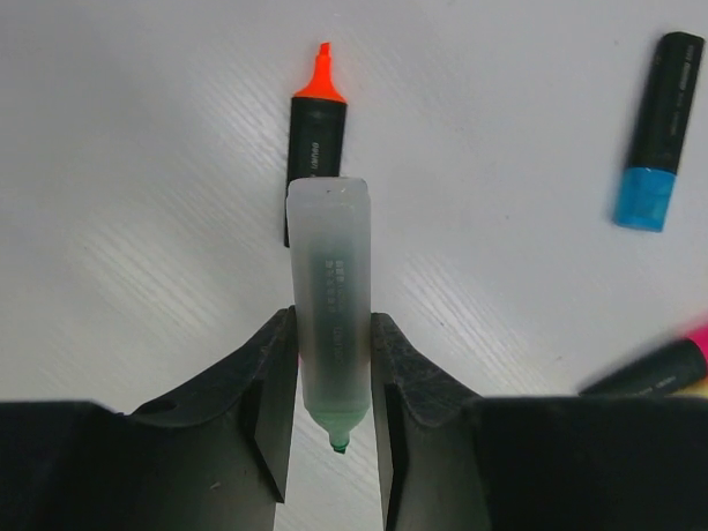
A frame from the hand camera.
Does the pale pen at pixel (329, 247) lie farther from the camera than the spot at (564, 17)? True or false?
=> false
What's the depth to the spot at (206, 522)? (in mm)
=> 62
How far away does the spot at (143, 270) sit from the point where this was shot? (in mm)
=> 226
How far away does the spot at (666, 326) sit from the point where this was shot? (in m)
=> 0.27
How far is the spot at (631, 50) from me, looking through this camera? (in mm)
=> 245
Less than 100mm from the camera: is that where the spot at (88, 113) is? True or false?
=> false
